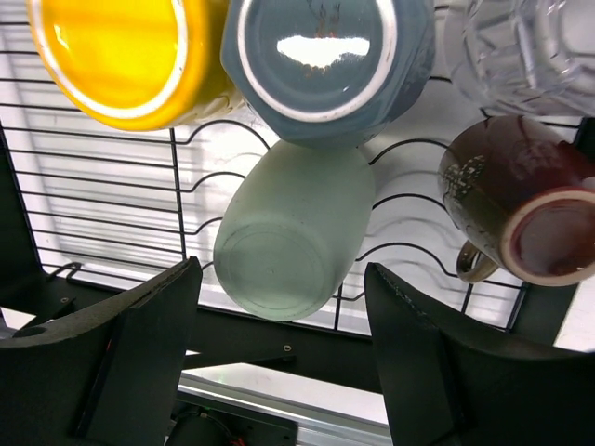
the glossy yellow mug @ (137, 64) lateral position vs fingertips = Left: 0.060 m.
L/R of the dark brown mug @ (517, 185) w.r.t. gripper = Right.
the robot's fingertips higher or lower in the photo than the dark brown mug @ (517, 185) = Lower.
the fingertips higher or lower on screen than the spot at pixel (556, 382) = Higher.
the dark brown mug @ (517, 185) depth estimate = 0.145 m.
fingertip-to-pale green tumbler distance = 0.019 m.
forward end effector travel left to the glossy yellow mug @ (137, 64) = 0.062 m.
